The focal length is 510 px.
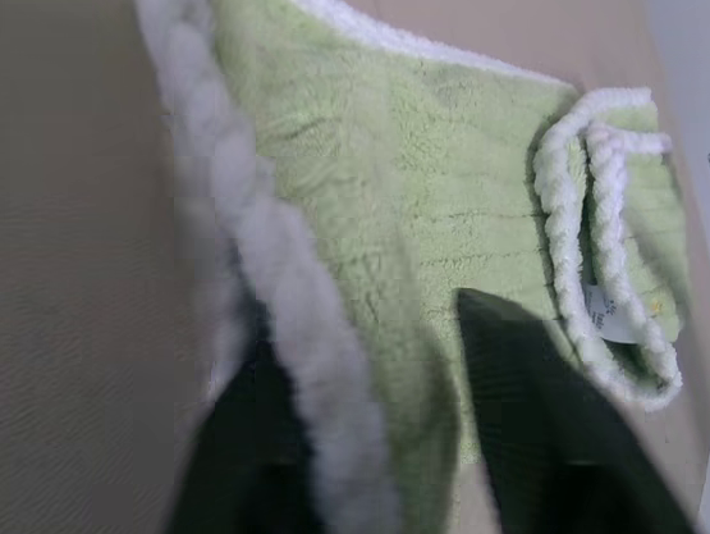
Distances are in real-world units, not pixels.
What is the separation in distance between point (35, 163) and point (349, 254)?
5.4cm

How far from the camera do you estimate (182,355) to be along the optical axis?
0.291ft

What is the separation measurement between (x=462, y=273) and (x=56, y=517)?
0.103m

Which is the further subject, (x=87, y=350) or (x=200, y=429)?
(x=87, y=350)

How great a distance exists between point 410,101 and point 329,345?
8.7 centimetres

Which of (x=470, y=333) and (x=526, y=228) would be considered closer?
(x=470, y=333)

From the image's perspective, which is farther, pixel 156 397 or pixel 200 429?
pixel 156 397

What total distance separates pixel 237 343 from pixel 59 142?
0.152ft

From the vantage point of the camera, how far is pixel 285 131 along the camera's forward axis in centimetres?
8.1

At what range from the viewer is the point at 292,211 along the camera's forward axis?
2.92 inches

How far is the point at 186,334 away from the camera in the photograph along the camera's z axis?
0.087 m

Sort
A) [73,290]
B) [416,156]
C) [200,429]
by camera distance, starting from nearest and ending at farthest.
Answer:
1. [200,429]
2. [73,290]
3. [416,156]

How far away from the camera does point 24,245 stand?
0.078m

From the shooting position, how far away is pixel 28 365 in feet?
0.250

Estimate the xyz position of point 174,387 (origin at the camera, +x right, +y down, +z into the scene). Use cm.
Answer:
(-3.2, 2.1, 8.9)

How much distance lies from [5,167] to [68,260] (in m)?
0.017

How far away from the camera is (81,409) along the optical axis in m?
0.080

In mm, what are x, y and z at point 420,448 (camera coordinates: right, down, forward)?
(10, 28, 77)

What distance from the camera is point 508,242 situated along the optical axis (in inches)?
6.35

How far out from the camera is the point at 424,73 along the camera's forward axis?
143 millimetres

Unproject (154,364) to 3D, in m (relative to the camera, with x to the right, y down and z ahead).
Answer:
(-0.035, 0.017, 0.087)

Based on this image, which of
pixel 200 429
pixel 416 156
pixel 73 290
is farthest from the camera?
pixel 416 156

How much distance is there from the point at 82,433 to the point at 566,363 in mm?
76
